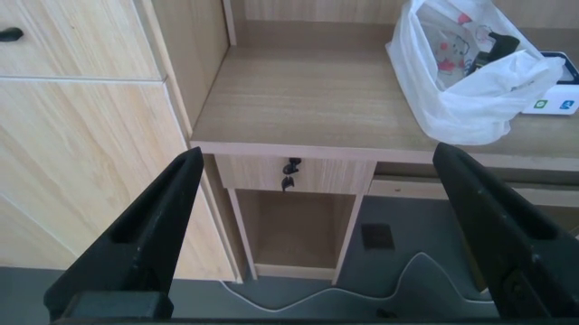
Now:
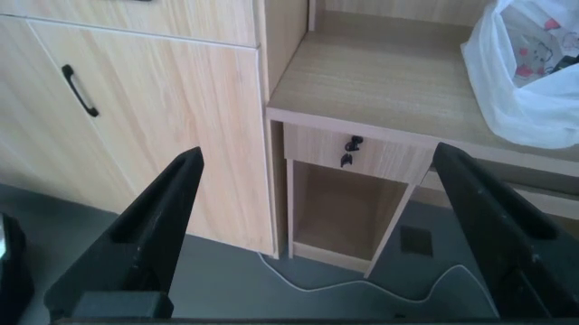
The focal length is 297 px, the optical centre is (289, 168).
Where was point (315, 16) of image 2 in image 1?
[235, 29]
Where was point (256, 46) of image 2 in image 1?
[162, 79]
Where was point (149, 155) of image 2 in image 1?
[70, 204]
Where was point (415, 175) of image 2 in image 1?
[361, 186]
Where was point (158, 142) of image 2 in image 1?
[77, 191]
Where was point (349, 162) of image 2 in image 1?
[291, 184]
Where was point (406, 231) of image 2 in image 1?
[366, 229]
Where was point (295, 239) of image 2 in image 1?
[255, 261]
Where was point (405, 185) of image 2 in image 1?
[353, 196]
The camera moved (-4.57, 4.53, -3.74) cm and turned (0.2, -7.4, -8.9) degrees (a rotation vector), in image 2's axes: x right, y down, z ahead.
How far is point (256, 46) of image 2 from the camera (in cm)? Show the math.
Match in image 1: (162, 79)
Lens distortion: small
Corrected for the turn = (162, 79) rotated by (-0.2, 7.4, 8.9) degrees = (219, 69)
Disparity in x = 219 − 256 = -37 px
Pixels from centre = 219 − 289 = -70 px
Depth = (focal length × move right − pixels from centre × move ahead) / disparity = (297 × (-4.57) − (-70) × (-3.74)) / (-37) = (-1357.29 − 261.8) / (-37) = -1619.09 / (-37) = 43.8 cm
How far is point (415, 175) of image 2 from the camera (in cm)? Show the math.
Match in image 1: (361, 186)
Lens distortion: small
Corrected for the turn = (361, 186) rotated by (-0.2, 7.4, 8.9) degrees = (399, 202)
Disparity in y = 202 − 175 = 27 px
Pixels from centre = 202 − 168 = 34 px
Depth = (focal length × move down − pixels from centre × move ahead) / disparity = (297 × 4.53 − 34 × (-3.74)) / 27 = (1345.41 − (-127.16)) / 27 = 1472.57 / 27 = 54.5 cm
